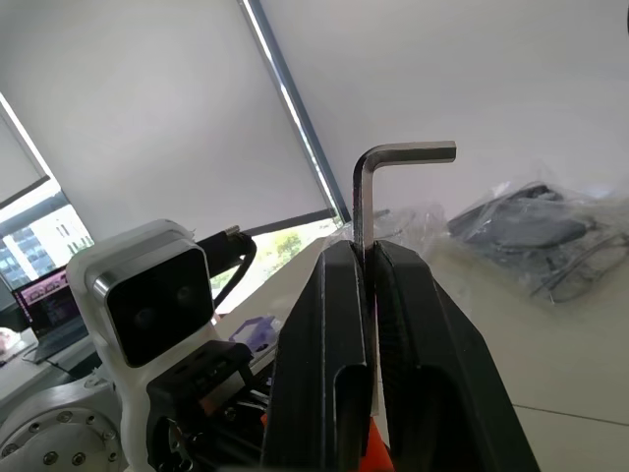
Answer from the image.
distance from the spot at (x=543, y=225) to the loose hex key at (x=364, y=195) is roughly 471 millimetres
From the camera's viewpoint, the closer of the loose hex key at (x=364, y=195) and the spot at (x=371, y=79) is the loose hex key at (x=364, y=195).
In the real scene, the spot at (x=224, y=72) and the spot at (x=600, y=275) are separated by 968 millimetres, point to point.
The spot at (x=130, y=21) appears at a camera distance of 1118 millimetres.
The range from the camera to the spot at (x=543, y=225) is 481 millimetres.
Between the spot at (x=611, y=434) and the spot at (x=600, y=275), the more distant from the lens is the spot at (x=600, y=275).
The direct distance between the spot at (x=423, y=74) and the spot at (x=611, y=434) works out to 688 millimetres.
